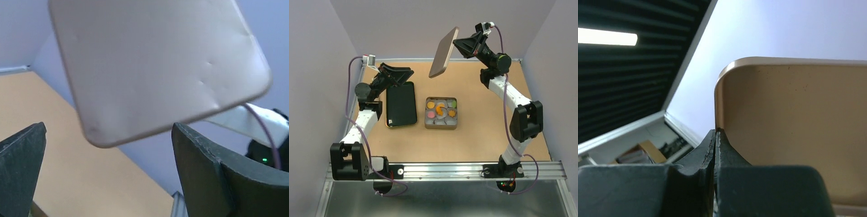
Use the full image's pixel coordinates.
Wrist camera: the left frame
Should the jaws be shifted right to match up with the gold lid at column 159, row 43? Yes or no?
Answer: yes
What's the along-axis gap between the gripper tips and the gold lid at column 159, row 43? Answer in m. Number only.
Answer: 0.117
